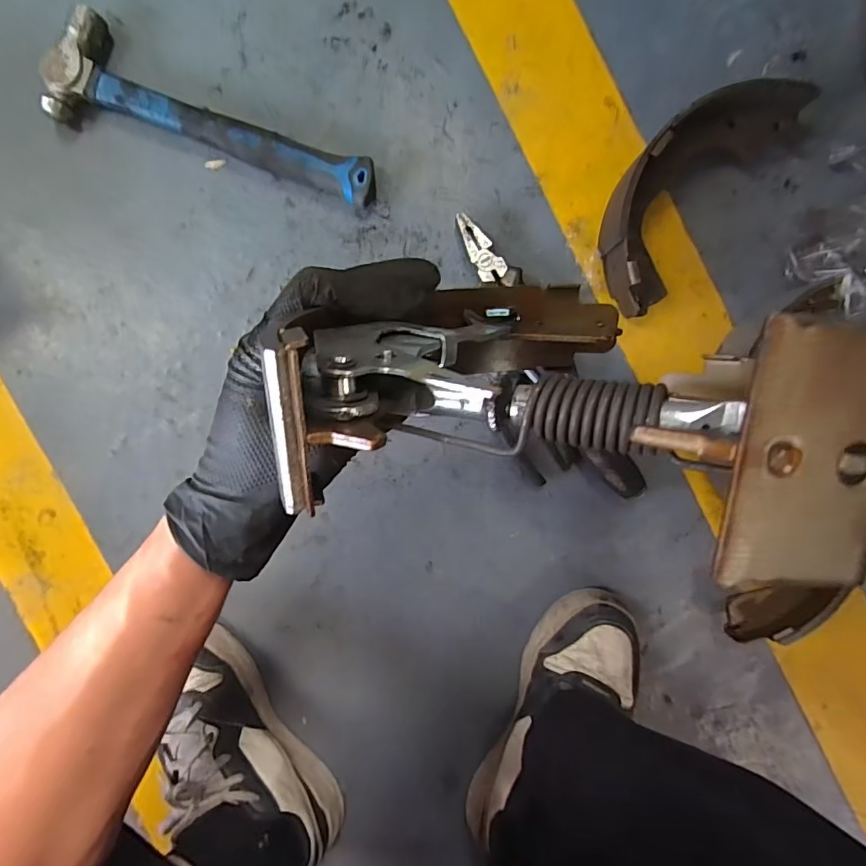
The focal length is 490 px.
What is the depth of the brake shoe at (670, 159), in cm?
45.5
